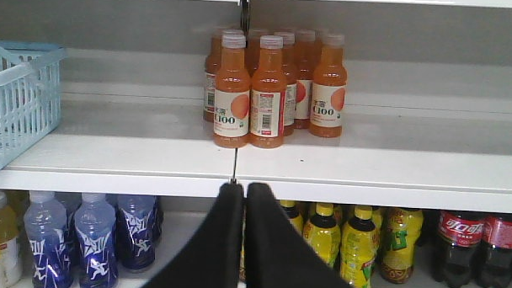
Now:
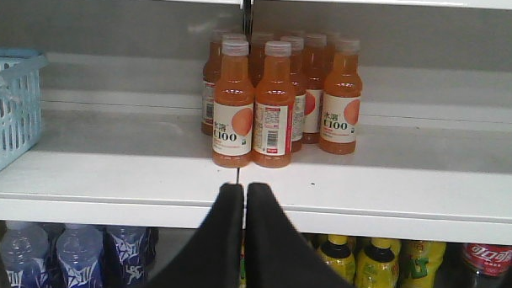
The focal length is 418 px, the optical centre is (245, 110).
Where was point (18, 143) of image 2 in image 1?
[41, 126]
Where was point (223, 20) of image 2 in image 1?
[223, 18]
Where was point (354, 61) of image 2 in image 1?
[339, 54]
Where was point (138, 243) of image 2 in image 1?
[146, 219]
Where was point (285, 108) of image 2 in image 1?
[277, 94]
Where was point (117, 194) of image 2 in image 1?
[131, 168]
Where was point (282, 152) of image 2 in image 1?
[275, 134]
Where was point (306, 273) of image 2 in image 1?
on the gripper
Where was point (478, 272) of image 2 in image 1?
[453, 244]
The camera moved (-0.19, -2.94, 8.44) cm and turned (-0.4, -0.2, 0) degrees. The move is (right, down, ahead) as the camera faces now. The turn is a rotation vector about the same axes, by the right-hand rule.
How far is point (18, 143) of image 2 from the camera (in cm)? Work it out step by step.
In image 1: (41, 126)
Lens distortion: small
With the camera's turn undone = (41, 126) rotated by (0.4, 0.2, 0) degrees = (43, 123)
Shift in x = 43 − 18 = 25 px
Pixels from centre = 43 − 245 = -202 px
Depth = (focal length × move right − pixels from centre × move ahead) / shift = (418 × (-0.19) − (-202) × 8.44) / 25 = (-79.42 − (-1704.88)) / 25 = 1625.46 / 25 = 65.0 cm
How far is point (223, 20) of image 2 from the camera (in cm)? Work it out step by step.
In image 1: (223, 18)
Lens distortion: small
With the camera's turn undone = (223, 18) rotated by (0.4, 0.2, 0) degrees = (224, 15)
Shift in y = 15 − 20 = -5 px, too small to triangulate
Estimated depth ≈ 82.3 cm
